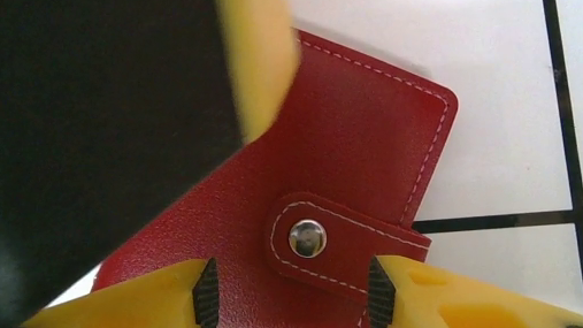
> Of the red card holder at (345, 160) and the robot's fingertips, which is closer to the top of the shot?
the red card holder at (345, 160)
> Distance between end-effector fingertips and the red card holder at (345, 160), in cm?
4.0cm
